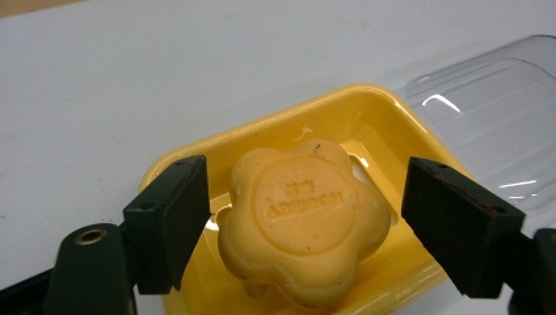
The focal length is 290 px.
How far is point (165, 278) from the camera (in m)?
0.07
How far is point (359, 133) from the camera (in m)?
0.16
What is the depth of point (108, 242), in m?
0.06
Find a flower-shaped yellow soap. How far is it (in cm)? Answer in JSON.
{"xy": [302, 221], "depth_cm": 9.7}
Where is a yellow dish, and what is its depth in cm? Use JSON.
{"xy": [367, 114], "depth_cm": 14.9}
